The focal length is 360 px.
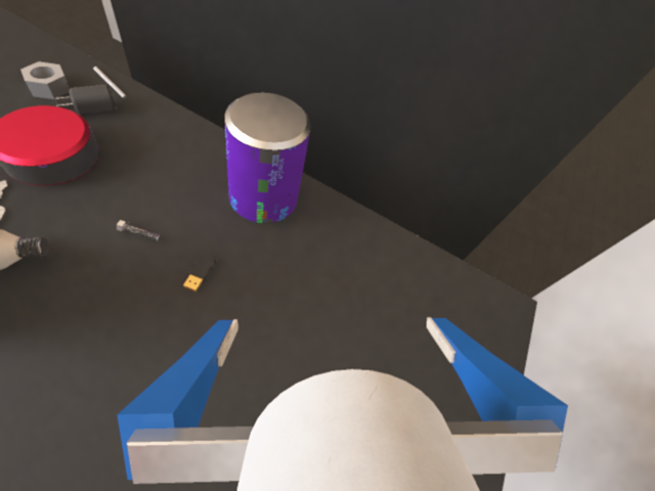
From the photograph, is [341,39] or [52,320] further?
[341,39]

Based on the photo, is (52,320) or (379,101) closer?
(52,320)

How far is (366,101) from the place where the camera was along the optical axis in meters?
0.729

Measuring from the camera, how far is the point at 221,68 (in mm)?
853

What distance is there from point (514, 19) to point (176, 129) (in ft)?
1.649

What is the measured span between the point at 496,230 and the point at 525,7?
1.156 meters

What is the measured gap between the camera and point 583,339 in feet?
0.950

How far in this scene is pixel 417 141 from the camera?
2.416 feet

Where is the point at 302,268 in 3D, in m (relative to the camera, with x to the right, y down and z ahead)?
(-0.025, 0.023, 0.359)

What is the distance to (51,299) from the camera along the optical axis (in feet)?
0.975

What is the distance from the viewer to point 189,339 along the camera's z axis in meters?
0.301

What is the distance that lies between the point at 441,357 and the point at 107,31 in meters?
2.219

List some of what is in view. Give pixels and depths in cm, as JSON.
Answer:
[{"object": "bulb", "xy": [20, 248], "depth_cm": 29.1}, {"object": "can", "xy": [265, 155], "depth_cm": 29.7}, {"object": "nut", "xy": [48, 85], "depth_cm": 40.6}, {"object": "plug", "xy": [89, 100], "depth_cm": 39.9}, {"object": "bolt", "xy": [138, 231], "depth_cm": 33.9}]

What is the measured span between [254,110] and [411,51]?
43.6 cm

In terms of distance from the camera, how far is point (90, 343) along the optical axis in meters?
0.284

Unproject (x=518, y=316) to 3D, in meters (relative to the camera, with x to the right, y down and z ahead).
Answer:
(0.202, 0.075, 0.377)

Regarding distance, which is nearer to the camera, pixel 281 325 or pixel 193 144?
pixel 281 325

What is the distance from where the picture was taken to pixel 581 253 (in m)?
1.560
